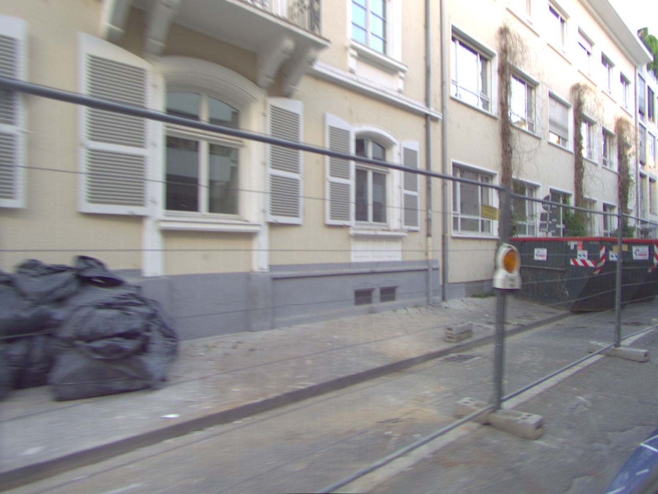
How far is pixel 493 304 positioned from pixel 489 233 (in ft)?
11.0

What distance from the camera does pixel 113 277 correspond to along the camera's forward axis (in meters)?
5.62

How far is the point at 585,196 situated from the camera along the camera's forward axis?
727 inches

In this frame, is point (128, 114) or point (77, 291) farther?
point (77, 291)

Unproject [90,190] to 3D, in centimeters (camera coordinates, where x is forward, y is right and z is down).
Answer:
(539, -317, -72)

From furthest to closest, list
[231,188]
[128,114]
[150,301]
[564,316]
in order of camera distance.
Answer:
[564,316] > [231,188] > [150,301] > [128,114]

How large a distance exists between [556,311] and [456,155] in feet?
15.9

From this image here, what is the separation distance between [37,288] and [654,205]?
3540 centimetres

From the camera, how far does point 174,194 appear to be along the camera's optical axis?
10.6 meters

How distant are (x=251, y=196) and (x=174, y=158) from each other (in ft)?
15.0

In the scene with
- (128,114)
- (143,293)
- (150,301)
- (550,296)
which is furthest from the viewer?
(550,296)

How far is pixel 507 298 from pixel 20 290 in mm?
11703

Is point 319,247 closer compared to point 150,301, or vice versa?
point 150,301

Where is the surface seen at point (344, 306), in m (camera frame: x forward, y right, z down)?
(8.54, 0.33, 1.20)

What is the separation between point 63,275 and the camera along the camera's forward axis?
477 cm

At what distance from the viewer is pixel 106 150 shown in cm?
550

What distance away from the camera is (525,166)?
14.9 metres

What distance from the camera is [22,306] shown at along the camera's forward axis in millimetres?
4217

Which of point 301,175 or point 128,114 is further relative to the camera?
point 301,175

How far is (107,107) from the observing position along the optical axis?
1443 millimetres

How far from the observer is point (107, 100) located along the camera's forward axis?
4.74ft

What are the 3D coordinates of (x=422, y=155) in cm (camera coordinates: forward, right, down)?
(1051, 241, -226)

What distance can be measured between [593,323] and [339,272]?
17.7 ft
